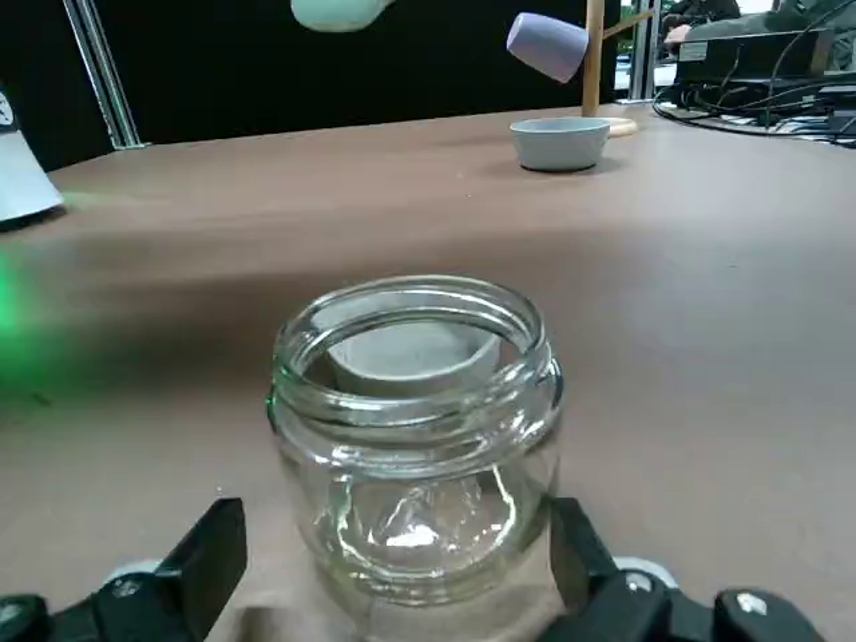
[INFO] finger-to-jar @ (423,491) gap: 0.8 cm.
